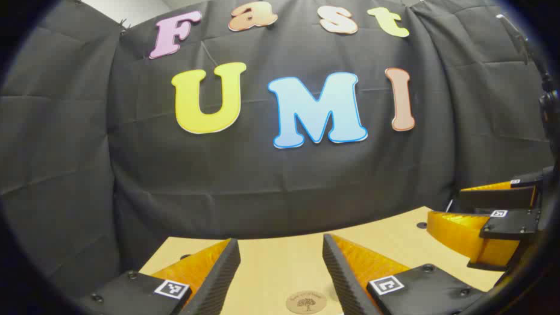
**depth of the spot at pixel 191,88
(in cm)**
The camera is 75.0 centimeters from the spot at pixel 191,88.

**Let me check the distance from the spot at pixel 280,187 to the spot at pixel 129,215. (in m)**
About 0.869 meters.

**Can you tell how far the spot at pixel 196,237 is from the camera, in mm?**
About 801 millimeters.

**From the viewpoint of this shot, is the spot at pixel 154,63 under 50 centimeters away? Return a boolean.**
false

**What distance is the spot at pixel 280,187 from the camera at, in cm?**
That's 79.7 centimeters.

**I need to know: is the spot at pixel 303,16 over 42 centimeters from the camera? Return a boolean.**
true

